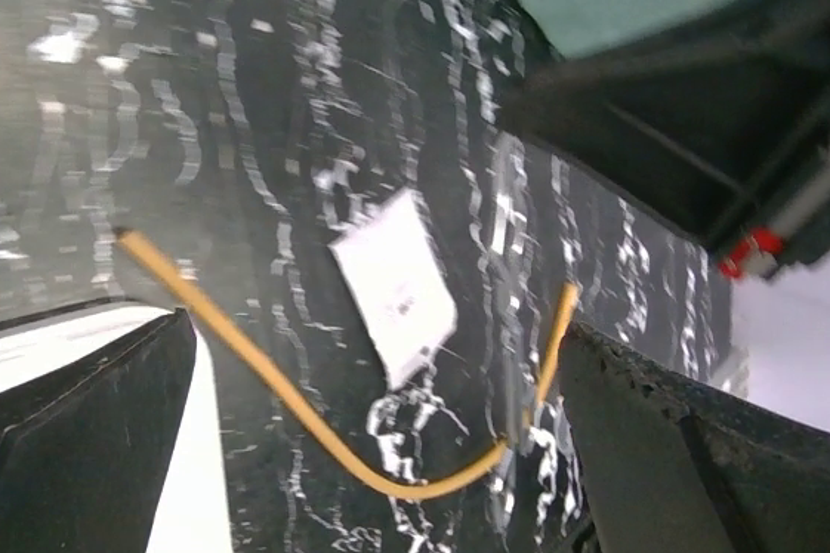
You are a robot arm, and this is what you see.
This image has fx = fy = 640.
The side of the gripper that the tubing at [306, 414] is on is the left.
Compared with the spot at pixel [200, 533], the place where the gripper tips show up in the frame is higher.
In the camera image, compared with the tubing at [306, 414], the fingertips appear higher.
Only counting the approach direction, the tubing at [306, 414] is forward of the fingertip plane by 5.3 cm.
